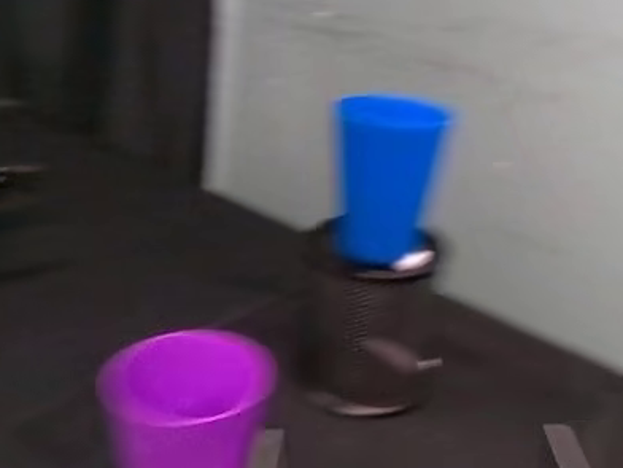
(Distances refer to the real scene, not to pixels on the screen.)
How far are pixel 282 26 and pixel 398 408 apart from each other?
2.409 ft

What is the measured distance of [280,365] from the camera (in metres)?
0.421

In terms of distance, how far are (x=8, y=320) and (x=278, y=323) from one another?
18.3cm

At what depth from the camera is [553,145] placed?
737mm

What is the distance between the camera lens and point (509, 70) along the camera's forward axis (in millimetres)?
753

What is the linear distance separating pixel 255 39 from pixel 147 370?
0.812 meters

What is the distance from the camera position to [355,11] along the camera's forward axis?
34.57 inches

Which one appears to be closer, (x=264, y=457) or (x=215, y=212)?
(x=264, y=457)

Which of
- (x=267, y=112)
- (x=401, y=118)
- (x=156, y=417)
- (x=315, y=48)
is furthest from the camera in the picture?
(x=267, y=112)

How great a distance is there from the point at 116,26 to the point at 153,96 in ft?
0.378

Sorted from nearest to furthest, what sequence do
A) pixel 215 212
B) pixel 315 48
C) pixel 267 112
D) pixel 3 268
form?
pixel 3 268 → pixel 215 212 → pixel 315 48 → pixel 267 112

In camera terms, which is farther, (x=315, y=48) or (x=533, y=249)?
(x=315, y=48)

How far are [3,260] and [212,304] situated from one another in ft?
0.570

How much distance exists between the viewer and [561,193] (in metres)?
0.744

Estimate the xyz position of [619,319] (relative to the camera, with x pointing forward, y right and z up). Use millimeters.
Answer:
(734, 376, -104)

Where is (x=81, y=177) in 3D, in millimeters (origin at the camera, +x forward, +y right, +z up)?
(706, -249, 61)

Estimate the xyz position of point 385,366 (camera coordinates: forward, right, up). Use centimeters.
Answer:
(36.6, 4.4, -7.8)

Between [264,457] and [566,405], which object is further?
[566,405]

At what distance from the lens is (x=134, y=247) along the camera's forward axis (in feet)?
1.849

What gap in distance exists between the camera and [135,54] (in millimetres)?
981

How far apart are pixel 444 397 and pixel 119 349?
0.215 meters

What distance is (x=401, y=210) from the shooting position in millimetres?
334

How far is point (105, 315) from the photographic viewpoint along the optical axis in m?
0.457
